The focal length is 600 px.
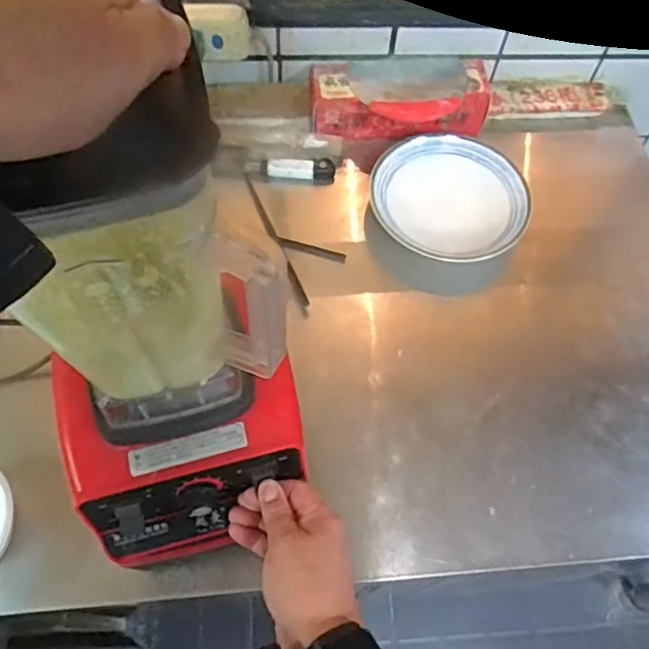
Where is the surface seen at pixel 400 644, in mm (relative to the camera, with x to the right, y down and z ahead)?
(158, 664, 1247)

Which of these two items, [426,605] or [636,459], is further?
[426,605]

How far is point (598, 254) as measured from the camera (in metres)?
0.746

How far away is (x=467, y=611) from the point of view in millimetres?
1257

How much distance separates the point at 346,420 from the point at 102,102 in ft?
1.629

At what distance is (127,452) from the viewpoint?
46.1 cm

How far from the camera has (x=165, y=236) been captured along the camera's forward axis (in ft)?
0.888

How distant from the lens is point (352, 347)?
0.684 meters

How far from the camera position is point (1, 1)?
0.582ft

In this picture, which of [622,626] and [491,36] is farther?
[622,626]

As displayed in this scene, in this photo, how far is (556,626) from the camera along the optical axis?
1.238 metres

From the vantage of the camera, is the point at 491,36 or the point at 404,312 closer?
the point at 404,312

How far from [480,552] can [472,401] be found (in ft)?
0.506

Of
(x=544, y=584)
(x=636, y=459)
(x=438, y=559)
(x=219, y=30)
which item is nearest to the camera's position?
(x=438, y=559)

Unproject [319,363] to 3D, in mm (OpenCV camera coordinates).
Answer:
(-6, 45, 684)

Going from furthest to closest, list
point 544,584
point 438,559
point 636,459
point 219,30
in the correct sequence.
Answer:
point 544,584 > point 219,30 > point 636,459 > point 438,559

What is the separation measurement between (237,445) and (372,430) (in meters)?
0.212

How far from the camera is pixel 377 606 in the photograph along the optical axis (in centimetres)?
125.7

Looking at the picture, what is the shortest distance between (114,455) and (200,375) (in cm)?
10.1

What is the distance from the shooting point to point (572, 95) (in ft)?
2.741

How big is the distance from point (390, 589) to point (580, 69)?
1.030 meters

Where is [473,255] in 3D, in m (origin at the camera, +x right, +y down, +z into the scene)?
(0.181, -0.084, 0.727)

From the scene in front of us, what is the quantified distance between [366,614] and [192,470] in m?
0.948
